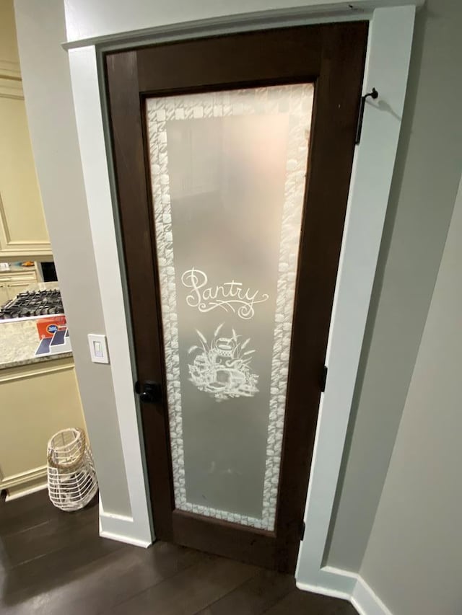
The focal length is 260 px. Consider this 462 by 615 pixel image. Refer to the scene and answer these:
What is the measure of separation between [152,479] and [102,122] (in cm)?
145

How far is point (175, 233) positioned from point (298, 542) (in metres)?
1.44

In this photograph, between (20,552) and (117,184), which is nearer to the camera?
(117,184)

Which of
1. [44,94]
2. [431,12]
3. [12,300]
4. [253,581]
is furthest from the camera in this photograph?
[12,300]

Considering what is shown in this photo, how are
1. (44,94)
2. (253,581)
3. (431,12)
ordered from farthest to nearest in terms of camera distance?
1. (253,581)
2. (44,94)
3. (431,12)

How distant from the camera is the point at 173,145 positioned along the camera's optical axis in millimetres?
815

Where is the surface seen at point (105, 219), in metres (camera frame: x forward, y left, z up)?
(0.87, 0.42, 0.29)

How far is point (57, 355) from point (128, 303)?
83 centimetres

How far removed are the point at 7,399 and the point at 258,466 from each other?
1385mm

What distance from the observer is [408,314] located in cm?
81

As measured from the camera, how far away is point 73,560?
131 centimetres

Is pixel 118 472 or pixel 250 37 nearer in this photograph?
pixel 250 37

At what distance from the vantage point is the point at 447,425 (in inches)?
30.5

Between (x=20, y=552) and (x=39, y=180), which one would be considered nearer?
(x=39, y=180)

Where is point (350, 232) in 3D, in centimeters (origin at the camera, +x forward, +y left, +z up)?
(75, -34, 22)

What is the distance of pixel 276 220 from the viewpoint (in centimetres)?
83

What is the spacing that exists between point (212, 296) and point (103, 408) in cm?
74

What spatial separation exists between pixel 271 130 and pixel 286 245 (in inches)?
13.1

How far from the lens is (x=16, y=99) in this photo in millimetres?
1676

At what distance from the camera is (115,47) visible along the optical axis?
74cm

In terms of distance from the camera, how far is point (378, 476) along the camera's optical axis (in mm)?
993

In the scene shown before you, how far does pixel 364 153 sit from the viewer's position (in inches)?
27.3

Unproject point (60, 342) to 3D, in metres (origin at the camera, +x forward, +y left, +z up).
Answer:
(1.59, 1.04, -0.22)
